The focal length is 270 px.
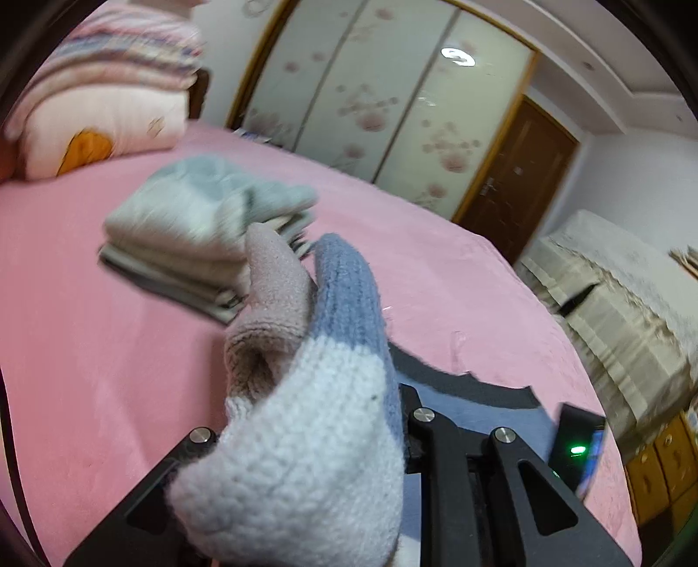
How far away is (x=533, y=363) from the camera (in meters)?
0.422

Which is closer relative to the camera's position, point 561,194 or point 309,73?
point 309,73

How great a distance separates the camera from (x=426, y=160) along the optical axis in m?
1.828

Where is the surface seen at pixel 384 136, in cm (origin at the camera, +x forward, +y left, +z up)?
(178.8, -28.5, 122.0)

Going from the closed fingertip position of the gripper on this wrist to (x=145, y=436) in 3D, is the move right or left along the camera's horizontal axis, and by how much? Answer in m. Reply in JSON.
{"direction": "left", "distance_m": 0.138}

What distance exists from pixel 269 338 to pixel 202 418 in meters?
0.135

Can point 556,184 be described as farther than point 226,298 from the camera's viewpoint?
Yes

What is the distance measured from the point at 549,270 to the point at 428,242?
1.211m

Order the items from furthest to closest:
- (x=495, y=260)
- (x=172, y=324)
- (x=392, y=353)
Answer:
(x=495, y=260)
(x=392, y=353)
(x=172, y=324)

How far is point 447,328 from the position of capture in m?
0.406

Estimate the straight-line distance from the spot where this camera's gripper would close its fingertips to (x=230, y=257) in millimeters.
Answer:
169

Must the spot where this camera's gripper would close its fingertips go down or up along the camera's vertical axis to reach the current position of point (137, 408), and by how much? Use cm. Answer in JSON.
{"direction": "down", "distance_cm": 4.8}

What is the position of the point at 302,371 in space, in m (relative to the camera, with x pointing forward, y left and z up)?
(0.067, 0.012, -0.020)

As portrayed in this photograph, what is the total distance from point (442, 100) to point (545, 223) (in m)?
1.824

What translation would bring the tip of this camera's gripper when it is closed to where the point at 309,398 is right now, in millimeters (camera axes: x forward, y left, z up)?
(-71, 9, 11)

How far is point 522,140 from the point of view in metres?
2.004

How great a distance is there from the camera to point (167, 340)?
20.3cm

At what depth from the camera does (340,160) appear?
1.939 meters

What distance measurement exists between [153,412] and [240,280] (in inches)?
6.00

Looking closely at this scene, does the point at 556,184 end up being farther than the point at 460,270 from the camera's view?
Yes

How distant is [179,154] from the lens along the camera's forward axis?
2.283 feet

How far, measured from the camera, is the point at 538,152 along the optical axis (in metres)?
2.016

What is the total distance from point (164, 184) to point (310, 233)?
0.981ft

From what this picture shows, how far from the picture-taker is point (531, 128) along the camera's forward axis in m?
1.904

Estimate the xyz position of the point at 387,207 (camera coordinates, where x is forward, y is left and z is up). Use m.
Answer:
(1.010, -0.157, 0.346)

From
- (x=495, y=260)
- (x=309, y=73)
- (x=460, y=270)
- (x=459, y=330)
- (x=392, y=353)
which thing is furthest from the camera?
(x=309, y=73)

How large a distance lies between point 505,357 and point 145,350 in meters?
0.507
